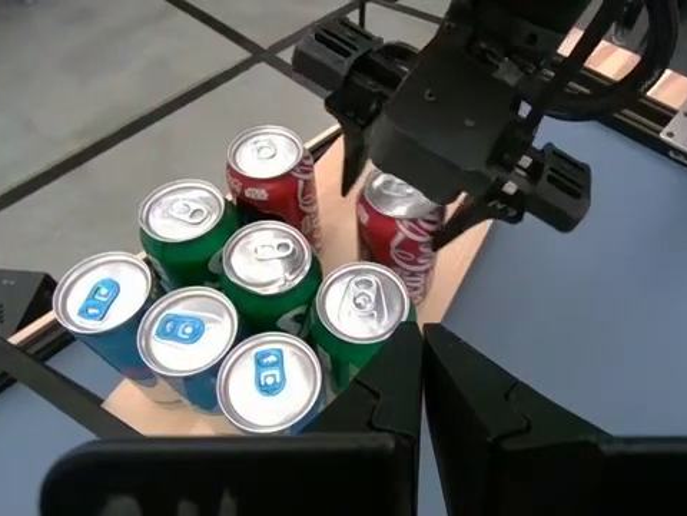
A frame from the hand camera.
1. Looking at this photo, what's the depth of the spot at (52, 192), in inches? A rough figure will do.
I'd estimate 66 in.
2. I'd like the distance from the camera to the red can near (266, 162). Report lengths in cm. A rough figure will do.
Roughly 34 cm from the viewpoint.
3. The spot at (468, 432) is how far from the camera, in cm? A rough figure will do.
It's about 7 cm away.
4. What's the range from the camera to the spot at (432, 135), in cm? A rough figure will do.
20 cm from the camera.
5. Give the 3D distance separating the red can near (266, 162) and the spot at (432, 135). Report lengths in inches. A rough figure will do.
I'd say 7 in.
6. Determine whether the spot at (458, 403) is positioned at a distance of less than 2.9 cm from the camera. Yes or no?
No
